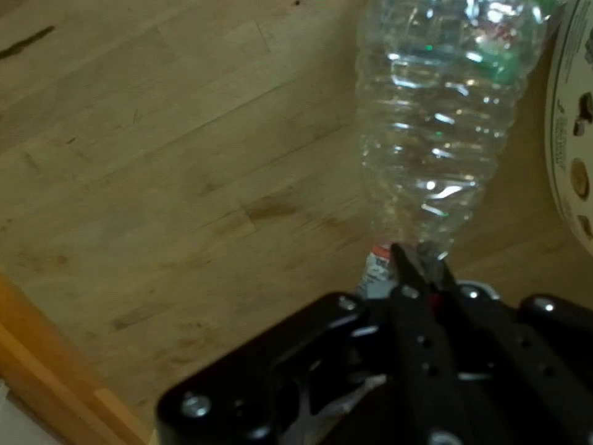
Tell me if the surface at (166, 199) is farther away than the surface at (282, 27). yes
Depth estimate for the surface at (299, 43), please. The surface at (299, 43) has a depth from the camera of 314 millimeters.
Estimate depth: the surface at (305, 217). The surface at (305, 217) lies at roughly 372 millimeters from the camera.
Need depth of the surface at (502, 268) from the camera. The range from the camera to the surface at (502, 268) is 394 millimeters.
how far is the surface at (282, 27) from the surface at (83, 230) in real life The distance from the surface at (83, 230) to the surface at (282, 27) is 223 millimeters.
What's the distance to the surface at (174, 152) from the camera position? From the viewpoint of this photo, the surface at (174, 152) is 348 millimeters away.
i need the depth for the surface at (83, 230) In camera coordinates, the surface at (83, 230) has a depth of 377 millimeters.
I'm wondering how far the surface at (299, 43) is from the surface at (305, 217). The 3D distance between the surface at (305, 217) and the surface at (299, 43) comes to 133 millimeters.
